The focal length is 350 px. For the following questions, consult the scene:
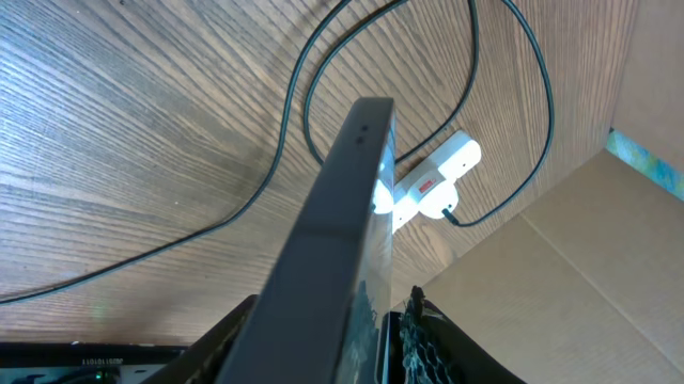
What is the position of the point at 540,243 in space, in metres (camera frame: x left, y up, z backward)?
(-0.402, -0.105, -0.704)

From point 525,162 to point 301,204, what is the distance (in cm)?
40.7

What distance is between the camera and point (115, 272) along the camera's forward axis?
33.8 cm

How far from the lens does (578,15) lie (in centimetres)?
38.5

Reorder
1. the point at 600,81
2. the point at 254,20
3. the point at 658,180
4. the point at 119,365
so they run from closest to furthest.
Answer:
the point at 254,20
the point at 119,365
the point at 600,81
the point at 658,180

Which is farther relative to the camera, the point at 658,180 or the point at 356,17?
the point at 658,180

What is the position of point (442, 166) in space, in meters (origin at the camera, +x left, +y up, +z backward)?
(-0.123, 0.031, -0.428)

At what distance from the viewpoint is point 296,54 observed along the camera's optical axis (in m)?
0.27

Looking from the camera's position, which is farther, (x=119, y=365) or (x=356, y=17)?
(x=119, y=365)

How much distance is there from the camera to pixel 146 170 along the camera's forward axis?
0.28 meters

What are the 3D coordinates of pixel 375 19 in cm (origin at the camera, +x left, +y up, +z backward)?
(-2.6, 13.7, -27.4)

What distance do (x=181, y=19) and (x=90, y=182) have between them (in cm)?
14.4

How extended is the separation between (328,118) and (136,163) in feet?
0.54

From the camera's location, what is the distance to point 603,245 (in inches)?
25.55

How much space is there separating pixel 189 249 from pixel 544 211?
0.68 metres

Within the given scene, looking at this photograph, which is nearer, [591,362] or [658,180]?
[591,362]

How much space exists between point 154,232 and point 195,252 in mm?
56

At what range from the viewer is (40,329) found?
13.55 inches

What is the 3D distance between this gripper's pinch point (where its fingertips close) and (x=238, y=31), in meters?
0.21

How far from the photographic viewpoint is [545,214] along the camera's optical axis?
2.357 ft

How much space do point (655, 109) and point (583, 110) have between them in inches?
3.98

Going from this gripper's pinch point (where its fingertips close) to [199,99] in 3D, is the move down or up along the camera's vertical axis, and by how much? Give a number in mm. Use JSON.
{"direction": "up", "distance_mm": 103}

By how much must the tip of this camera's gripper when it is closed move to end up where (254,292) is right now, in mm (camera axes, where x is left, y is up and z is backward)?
(122, -107, -389)

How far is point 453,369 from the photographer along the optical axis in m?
0.06

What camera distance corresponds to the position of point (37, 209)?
258 mm

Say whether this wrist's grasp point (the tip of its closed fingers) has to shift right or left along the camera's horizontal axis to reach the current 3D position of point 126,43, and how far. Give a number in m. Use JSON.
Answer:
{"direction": "left", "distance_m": 0.132}

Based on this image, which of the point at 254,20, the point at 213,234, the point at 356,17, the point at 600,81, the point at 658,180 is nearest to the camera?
the point at 254,20
